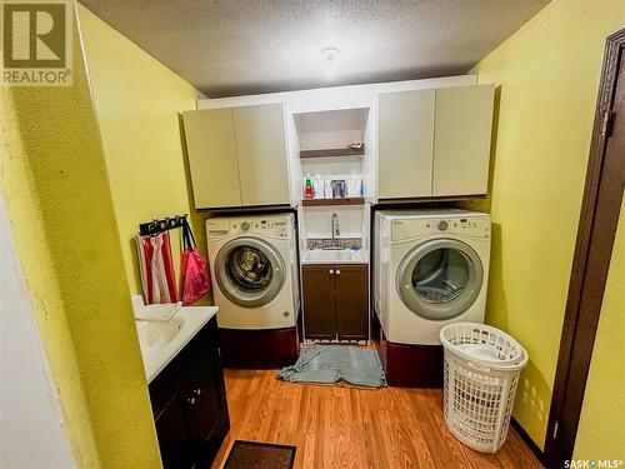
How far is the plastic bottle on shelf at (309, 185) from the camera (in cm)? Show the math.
Edges: (308, 175), (308, 198)
Physical span ~ 22.8 cm
Span in the image = 198 - 175 = 23 px
Focal length ~ 260 px
Depth = focal length * physical span / span in the image = 260 * 22.8 / 23 = 257.7 cm
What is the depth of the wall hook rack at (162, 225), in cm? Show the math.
Edges: (138, 232), (187, 218)
Physical span ~ 32.6 cm
Span in the image = sqrt((187 - 138)**2 + (232 - 218)**2) = 51 px
Depth = focal length * physical span / span in the image = 260 * 32.6 / 51 = 166.2 cm
